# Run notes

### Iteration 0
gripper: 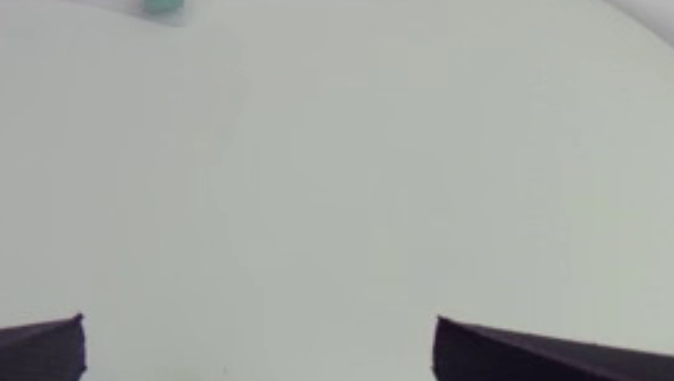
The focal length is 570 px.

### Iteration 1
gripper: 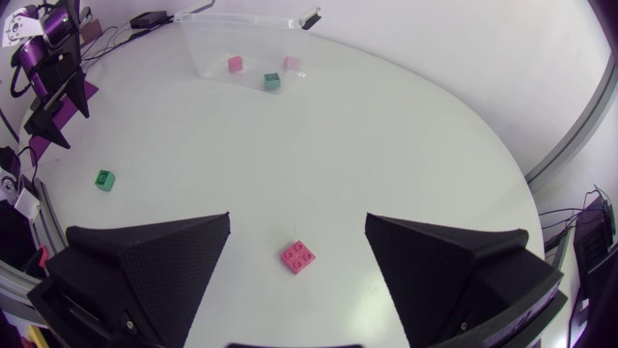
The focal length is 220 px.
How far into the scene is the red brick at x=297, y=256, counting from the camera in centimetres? It's 25.3 centimeters away.
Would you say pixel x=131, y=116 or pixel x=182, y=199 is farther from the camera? pixel x=131, y=116
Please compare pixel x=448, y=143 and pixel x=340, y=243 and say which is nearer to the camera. Pixel x=340, y=243 is nearer.
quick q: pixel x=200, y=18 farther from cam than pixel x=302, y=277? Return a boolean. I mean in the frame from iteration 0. True
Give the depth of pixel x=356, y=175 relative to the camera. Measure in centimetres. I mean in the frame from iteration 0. It's 39.2 centimeters away.
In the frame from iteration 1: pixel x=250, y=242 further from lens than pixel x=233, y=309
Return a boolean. True
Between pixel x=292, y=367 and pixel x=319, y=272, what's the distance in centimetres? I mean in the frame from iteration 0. Around 6.3 centimeters.
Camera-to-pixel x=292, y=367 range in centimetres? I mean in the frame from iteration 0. 30.3 centimeters.
